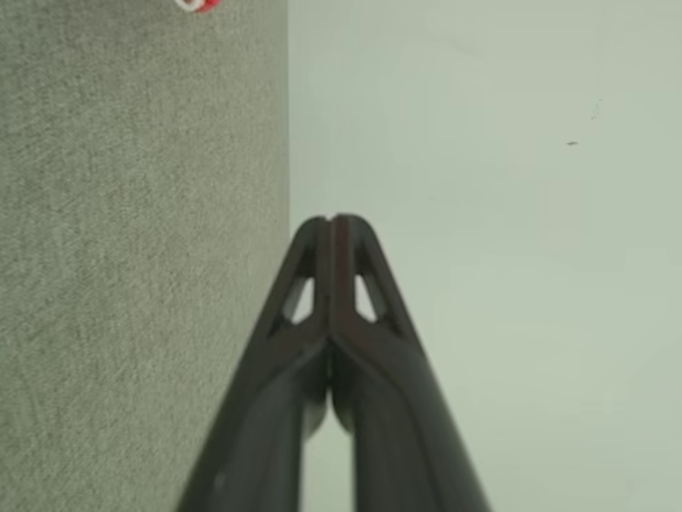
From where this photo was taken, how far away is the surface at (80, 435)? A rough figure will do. 9 inches.
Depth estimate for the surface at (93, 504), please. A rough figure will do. 10 inches.
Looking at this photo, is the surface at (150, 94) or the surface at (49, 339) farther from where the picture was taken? The surface at (150, 94).
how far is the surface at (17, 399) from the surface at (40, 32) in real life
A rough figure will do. 4 inches.
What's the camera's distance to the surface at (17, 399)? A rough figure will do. 7 inches.
